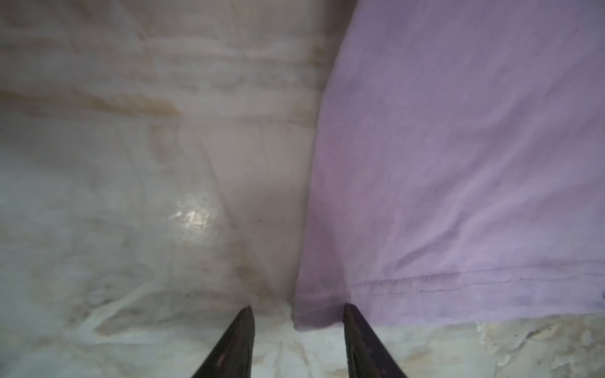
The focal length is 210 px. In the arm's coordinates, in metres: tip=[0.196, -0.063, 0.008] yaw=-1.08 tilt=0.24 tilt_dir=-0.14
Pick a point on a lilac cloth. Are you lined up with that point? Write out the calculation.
Lilac cloth: pixel (457, 210)
Where the gripper would land: (295, 314)
Error right in the picture ≈ 0.070 m
Error up in the picture ≈ 0.044 m
Picture right, in the arm's axes = (cos(yaw), sin(yaw)) = (cos(-1.08), sin(-1.08)) = (0.471, -0.882)
Picture up, in the arm's axes = (-sin(yaw), cos(yaw)) = (0.882, 0.471)
Move = error right · picture right + error up · picture up = 0.070 · (0.471, -0.882) + 0.044 · (0.882, 0.471) = (0.072, -0.041) m
Goal = tip + move = (0.196, -0.063) + (0.072, -0.041) = (0.268, -0.104) m
Distance to move = √(0.072² + (-0.041)²) = 0.083 m
Lined up (within 0.02 m)? 0.083 ≥ 0.02, so no
